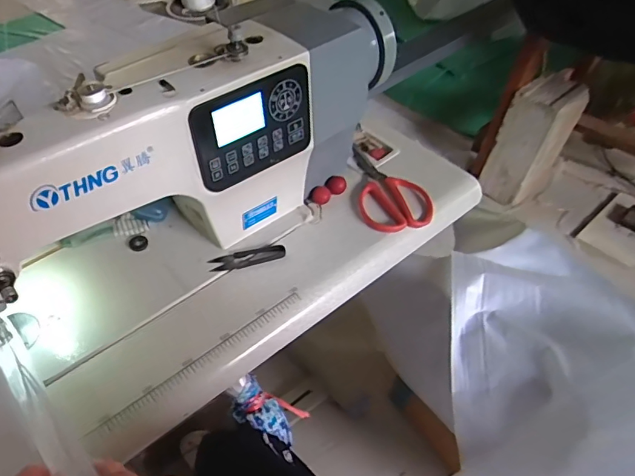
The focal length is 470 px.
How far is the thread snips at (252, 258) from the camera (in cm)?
61.3
